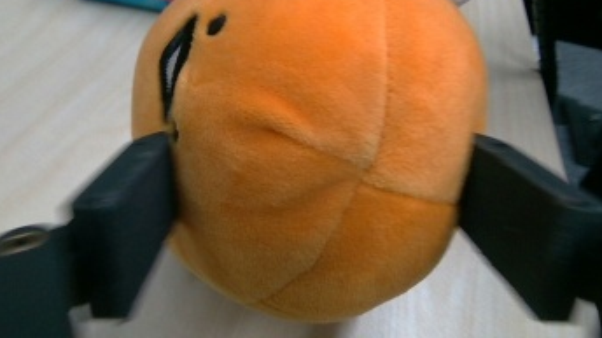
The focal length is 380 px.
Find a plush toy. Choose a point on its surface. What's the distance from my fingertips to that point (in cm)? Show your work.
Where the fingertips would meet: pixel (312, 153), depth ≈ 11.4 cm
Plush toy: pixel (308, 83), depth ≈ 7.0 cm
Ahead = object depth - fingertip depth = 7.0 - 11.4 = -4.4 cm
Right of the fingertips ≈ -0.4 cm
Down from the fingertips ≈ -1.6 cm
Distance = √(ahead² + right² + down²) = √((-4.4)² + (-0.4)² + (-1.6)²) = 4.7 cm
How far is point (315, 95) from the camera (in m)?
0.070
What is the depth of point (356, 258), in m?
0.078
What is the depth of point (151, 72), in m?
0.093
